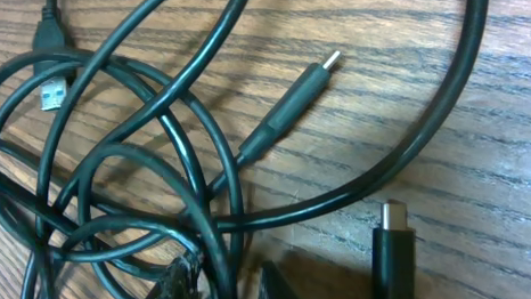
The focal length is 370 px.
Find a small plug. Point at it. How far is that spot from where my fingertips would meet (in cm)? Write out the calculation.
Where the fingertips would meet: pixel (232, 279), depth ≈ 9.5 cm
Small plug: pixel (277, 122), depth ≈ 11.0 cm
Forward = object depth - fingertip depth = 11.0 - 9.5 = 1.5 cm
Right of the fingertips ≈ 1.3 cm
Down from the fingertips ≈ -4.1 cm
Total distance = sqrt(forward^2 + right^2 + down^2) = sqrt(1.5^2 + 1.3^2 + (-4.1)^2) = 4.6 cm
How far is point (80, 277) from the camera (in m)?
0.145
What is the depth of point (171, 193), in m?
0.132
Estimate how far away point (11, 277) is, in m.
0.163
